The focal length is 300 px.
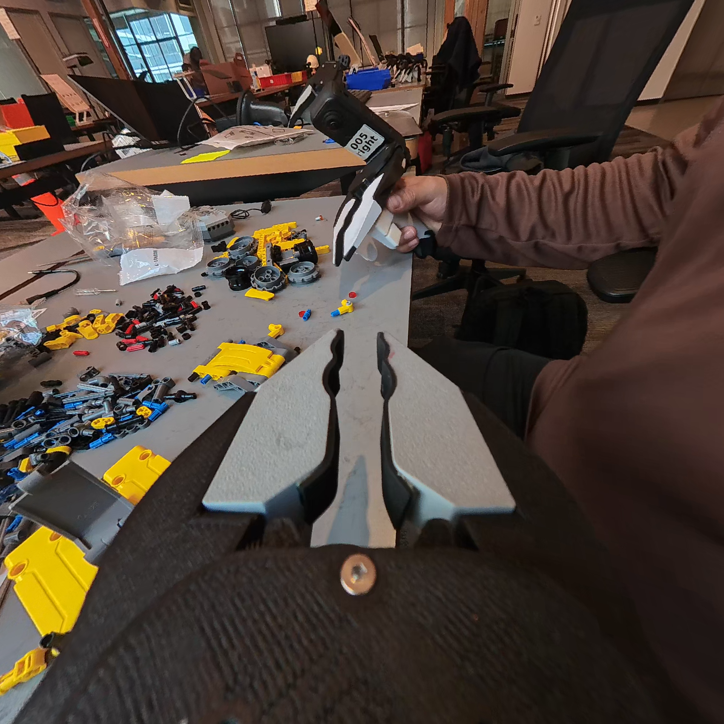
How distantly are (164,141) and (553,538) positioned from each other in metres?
1.093

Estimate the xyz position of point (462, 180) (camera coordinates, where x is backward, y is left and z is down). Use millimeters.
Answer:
(-354, -117, -212)

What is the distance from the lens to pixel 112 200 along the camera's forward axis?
1.438 ft

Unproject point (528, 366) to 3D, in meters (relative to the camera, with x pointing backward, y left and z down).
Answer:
(-0.355, -0.194, 0.005)

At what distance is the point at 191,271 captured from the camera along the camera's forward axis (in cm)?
43.1

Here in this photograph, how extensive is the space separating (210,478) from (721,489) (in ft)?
0.661

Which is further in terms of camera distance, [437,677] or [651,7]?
[651,7]

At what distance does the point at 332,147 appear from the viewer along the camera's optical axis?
1.876 feet

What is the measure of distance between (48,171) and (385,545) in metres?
2.450

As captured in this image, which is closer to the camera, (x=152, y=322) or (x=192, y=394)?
(x=192, y=394)

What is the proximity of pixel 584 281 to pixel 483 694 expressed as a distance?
5.952ft

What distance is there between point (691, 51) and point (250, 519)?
6.655m

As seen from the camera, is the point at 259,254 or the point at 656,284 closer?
the point at 656,284

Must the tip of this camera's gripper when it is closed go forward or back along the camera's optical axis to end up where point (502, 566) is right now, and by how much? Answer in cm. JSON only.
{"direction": "back", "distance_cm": 10.1}

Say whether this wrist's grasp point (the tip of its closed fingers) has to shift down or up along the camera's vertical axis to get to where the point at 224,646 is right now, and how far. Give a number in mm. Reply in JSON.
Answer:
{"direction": "down", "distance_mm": 55}

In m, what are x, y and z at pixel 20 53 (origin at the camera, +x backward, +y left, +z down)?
(-4.774, 5.366, -4.851)

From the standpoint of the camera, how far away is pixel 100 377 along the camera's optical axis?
271mm

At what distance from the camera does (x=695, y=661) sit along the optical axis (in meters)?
0.131

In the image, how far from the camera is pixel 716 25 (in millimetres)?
3530

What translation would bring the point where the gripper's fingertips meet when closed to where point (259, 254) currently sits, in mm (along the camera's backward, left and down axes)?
(-262, 139, -131)

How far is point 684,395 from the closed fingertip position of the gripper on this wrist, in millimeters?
168

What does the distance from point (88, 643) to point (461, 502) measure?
0.066 metres

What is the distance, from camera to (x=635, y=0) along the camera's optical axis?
0.738 m

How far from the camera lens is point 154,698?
3.8cm

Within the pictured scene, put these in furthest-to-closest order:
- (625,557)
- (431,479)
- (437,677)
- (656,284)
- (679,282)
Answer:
(656,284) → (679,282) → (625,557) → (431,479) → (437,677)

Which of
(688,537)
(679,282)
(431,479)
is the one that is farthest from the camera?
(679,282)

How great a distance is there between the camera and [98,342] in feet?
1.076
